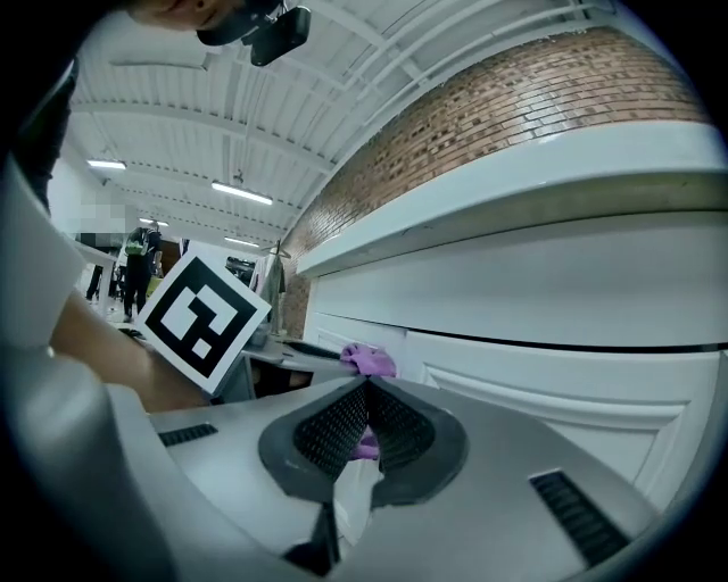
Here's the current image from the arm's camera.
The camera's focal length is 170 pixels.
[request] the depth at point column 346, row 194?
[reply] Looks like 159.0 cm.
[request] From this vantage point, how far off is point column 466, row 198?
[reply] Looks like 11.2 cm.
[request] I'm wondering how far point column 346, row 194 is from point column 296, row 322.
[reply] Roughly 164.1 cm in a straight line.
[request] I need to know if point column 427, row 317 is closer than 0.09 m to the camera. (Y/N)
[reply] N.
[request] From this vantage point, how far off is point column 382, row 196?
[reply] It's 109.7 cm away.
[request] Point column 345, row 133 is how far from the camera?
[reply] It's roughly 177.1 cm from the lens.
